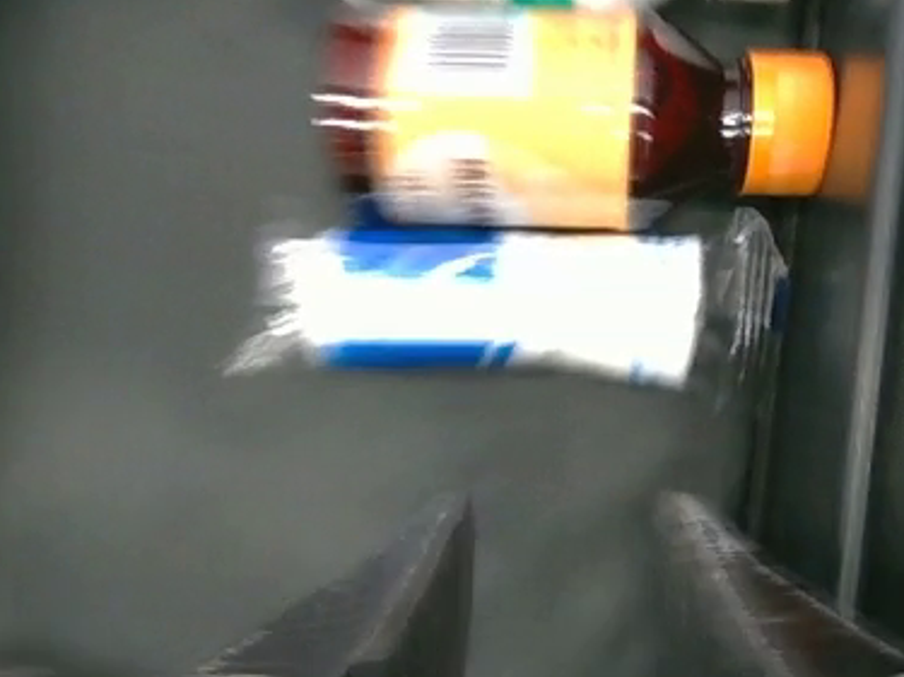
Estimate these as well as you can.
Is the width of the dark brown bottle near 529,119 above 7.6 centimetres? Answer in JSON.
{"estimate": false}
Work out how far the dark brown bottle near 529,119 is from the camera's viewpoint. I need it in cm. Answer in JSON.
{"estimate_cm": 18.5}
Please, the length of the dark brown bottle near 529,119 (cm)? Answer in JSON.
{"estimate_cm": 10.3}
